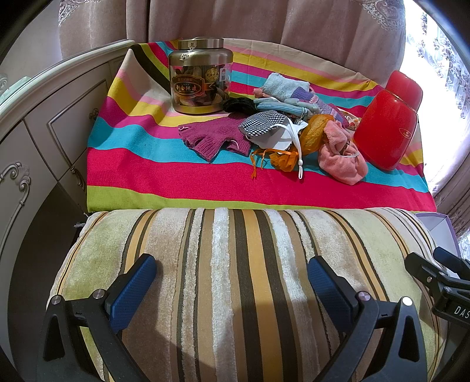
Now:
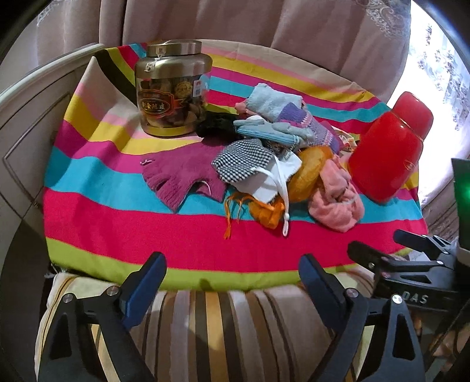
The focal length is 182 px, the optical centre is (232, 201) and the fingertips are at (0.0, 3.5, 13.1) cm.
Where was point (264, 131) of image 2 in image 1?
[278, 104]
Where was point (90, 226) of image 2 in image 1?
[134, 173]
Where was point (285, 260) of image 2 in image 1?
[301, 198]
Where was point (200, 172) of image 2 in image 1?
[229, 135]
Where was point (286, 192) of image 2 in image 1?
[299, 143]
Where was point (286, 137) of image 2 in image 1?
[296, 109]
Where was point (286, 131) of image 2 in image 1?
[296, 104]
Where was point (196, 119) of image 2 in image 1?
[221, 101]
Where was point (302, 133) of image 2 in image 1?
[309, 106]
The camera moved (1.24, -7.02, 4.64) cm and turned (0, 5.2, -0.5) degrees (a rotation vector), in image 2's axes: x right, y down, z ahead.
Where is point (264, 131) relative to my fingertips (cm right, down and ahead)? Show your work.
In image 1: (278, 104)
Lens distortion: too large to triangulate
Depth ~ 23.6 cm
Right of the camera ~ 4.5 cm
Down from the camera ~ -9.7 cm
From the fingertips = (right, down, depth) - fingertips = (4.5, -9.7, 23.6) - (0.0, 3.5, 13.1) = (4.5, -13.2, 10.5) cm
Between the fingers? no
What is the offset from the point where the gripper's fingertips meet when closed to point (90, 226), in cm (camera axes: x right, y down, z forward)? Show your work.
In image 1: (134, 173)
Lens distortion: too large to triangulate
Depth ~ 16.3 cm
Right of the camera ~ -16.6 cm
Down from the camera ~ 3.0 cm
From the fingertips = (right, down, depth) - fingertips = (-16.6, 3.0, 16.3) - (0.0, 3.5, 13.1) = (-16.6, -0.5, 3.2) cm
Between the fingers? no
